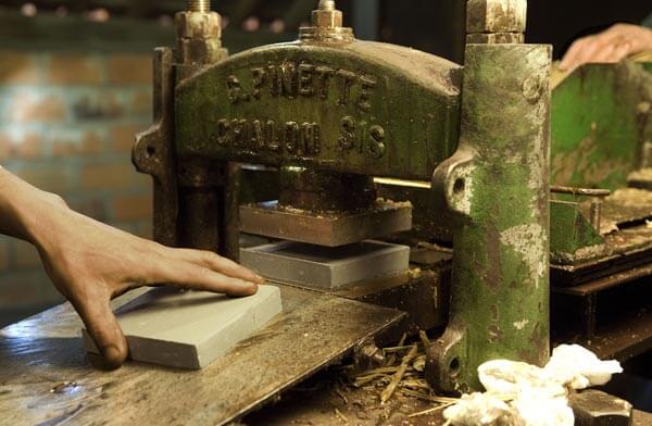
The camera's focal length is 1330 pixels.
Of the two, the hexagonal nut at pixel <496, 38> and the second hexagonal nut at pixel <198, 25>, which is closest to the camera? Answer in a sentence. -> In this photo, of the hexagonal nut at pixel <496, 38> and the second hexagonal nut at pixel <198, 25>, the one closer to the camera is the hexagonal nut.
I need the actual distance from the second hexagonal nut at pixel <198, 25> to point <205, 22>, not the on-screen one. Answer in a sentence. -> The distance separating the second hexagonal nut at pixel <198, 25> and point <205, 22> is roughly 0.01m.
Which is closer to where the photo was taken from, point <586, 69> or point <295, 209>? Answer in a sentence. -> Point <586, 69> and point <295, 209> differ in depth, and the closer of them is point <295, 209>.
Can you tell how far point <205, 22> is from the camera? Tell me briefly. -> The camera is separated from point <205, 22> by 1.50m.
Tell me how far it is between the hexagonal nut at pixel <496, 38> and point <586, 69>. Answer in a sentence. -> Measured in 3D, the distance from the hexagonal nut at pixel <496, 38> to point <586, 69> is 0.55m.
